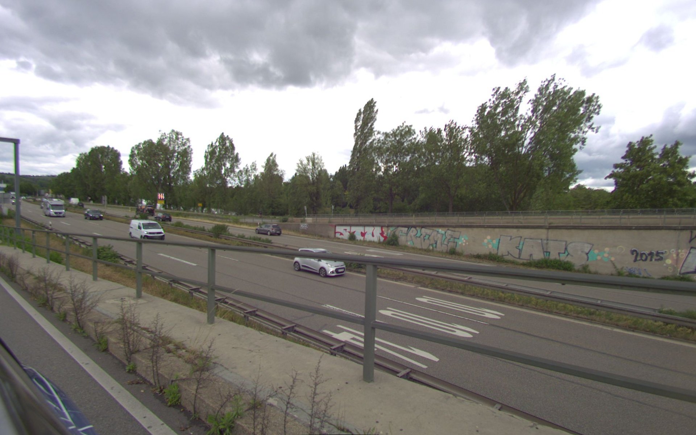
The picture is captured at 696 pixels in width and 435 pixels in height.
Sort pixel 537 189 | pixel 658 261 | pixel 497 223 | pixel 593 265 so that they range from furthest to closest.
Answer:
pixel 537 189
pixel 497 223
pixel 593 265
pixel 658 261

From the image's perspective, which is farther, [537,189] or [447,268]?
[537,189]

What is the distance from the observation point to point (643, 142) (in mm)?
34050

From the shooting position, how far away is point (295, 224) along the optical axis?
199ft

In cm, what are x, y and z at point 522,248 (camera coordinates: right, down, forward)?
(1545, 271, 3112)

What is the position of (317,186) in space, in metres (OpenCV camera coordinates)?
(-4.67, -5.46, 68.18)

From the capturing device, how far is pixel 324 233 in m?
46.9

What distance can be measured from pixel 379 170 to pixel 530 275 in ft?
84.7

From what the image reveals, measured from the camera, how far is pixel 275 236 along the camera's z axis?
149ft

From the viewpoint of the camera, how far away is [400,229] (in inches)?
1548

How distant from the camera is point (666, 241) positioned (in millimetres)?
25003

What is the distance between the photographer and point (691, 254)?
24.2 m

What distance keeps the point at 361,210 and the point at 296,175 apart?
51.2ft

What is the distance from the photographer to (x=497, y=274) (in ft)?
86.6

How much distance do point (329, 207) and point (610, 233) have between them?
180 ft

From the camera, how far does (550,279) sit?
2552 centimetres

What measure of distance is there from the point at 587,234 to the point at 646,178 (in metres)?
11.2

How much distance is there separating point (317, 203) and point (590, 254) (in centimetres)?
4753

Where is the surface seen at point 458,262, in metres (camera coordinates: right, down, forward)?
(9.99, 3.92, 31.09)

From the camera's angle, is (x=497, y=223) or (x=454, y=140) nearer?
(x=497, y=223)

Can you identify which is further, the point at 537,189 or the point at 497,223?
the point at 537,189

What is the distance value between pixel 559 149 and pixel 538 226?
520 inches

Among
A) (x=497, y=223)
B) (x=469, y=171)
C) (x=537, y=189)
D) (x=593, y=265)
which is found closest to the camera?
(x=593, y=265)
